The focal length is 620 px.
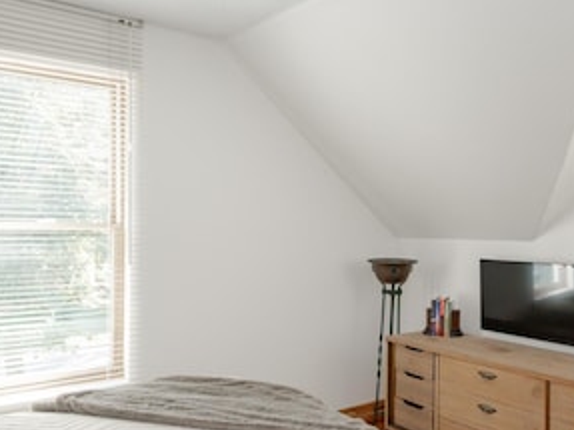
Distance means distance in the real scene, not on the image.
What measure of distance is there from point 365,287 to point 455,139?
1.50m

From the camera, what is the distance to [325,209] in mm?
4214

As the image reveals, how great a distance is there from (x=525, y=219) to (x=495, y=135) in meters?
0.59

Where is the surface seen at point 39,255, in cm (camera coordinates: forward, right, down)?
(340, -120, 21)

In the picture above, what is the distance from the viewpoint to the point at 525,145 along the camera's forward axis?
2887 mm

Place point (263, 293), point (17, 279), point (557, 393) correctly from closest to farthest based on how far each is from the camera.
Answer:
point (557, 393)
point (17, 279)
point (263, 293)

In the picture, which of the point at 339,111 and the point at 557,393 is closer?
the point at 557,393

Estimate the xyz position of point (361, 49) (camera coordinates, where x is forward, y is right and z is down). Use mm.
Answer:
(3124, 388, -834)

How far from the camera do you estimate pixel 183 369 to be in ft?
12.2

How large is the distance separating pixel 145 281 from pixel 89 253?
1.04ft

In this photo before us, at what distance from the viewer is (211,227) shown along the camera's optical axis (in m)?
3.81

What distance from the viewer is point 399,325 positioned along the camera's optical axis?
173 inches

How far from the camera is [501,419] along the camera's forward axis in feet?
9.64

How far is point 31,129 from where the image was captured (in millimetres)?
3388

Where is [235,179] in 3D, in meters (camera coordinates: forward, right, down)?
(3.90, -0.29, -0.22)

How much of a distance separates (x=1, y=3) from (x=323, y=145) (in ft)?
6.08

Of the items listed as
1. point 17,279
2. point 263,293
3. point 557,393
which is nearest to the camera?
point 557,393

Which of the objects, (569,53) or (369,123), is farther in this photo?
(369,123)

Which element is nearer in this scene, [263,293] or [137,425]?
[137,425]

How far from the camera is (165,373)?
3.65m

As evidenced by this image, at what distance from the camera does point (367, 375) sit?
435 cm

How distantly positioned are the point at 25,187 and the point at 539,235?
270 centimetres

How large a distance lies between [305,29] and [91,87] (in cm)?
118
